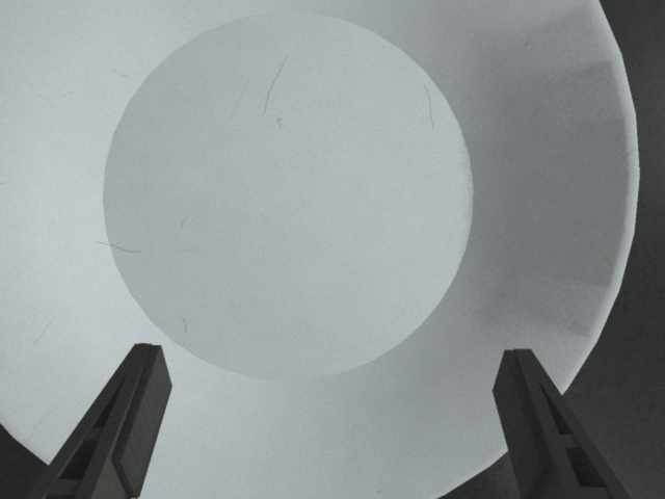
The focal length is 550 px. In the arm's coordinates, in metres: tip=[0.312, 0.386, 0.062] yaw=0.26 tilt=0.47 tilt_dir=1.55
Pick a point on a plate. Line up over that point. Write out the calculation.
Plate: at (307, 227)
Spot straight below the gripper: (301, 274)
Error right in the picture ≈ 0.002 m
Error up in the picture ≈ 0.015 m
Picture right, in the arm's axes = (cos(yaw), sin(yaw)) = (cos(0.26), sin(0.26)) = (0.966, 0.257)
Picture up, in the arm's axes = (-sin(yaw), cos(yaw)) = (-0.257, 0.966)
Move = error right * picture right + error up * picture up = 0.002 * (0.966, 0.257) + 0.015 * (-0.257, 0.966) = (-0.002, 0.015) m
Goal = tip + move = (0.312, 0.386) + (-0.002, 0.015) = (0.310, 0.401) m
Length of the move = sqrt((-0.002)^2 + 0.015^2) = 0.015 m
Lined up to begin with (within 0.02 m)? 0.015 < 0.02, so yes
